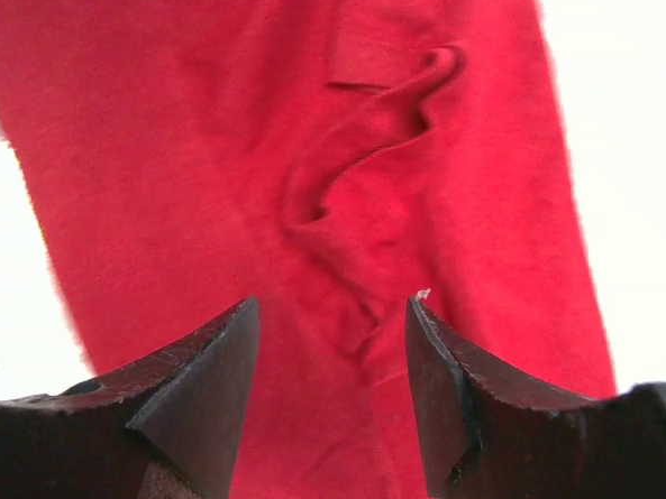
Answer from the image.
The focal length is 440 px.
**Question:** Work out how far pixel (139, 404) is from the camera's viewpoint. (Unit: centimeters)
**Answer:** Roughly 6.7 cm.

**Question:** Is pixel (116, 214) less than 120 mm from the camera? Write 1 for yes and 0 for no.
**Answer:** 0

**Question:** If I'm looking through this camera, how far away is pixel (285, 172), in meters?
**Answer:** Roughly 0.192 m.

